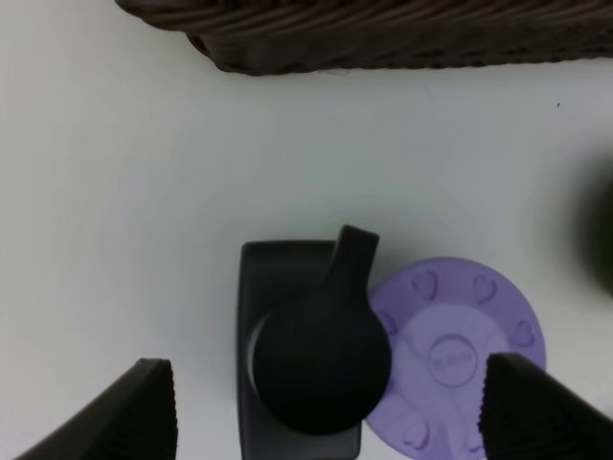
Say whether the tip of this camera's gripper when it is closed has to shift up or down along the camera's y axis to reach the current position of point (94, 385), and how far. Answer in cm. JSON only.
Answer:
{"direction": "down", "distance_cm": 3.3}

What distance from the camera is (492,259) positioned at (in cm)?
27.6

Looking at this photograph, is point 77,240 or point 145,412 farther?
point 77,240

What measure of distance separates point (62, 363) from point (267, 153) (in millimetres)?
124

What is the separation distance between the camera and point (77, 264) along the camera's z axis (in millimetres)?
246

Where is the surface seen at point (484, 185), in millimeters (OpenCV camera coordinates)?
(83, -23, 280)

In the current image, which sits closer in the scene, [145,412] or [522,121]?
[145,412]

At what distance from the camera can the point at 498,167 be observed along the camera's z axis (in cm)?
28.2

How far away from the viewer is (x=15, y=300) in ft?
0.785

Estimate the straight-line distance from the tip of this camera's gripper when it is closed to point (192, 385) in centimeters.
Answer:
14.0

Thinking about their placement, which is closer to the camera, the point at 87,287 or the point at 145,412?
the point at 145,412

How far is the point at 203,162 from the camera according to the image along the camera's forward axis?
0.260m

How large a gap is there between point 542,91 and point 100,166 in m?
0.211

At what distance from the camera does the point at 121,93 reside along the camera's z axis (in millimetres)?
256

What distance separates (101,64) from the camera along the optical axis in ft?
0.838

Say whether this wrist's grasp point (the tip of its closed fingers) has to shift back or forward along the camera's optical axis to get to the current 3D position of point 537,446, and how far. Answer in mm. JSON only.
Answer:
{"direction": "back", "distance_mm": 27}

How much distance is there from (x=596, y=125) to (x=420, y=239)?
108 millimetres

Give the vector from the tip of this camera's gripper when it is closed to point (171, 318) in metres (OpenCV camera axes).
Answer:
(-0.063, 0.007, 0.126)

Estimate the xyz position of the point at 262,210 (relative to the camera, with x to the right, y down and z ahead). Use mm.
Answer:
(-22, -10, 264)

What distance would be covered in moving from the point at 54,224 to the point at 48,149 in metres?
0.033

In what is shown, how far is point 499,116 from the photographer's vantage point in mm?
283

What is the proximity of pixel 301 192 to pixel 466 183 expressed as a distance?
8.0cm

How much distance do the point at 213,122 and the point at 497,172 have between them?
137mm

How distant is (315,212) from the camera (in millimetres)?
268

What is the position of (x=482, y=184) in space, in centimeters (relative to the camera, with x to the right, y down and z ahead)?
(8.2, -2.3, 28.0)
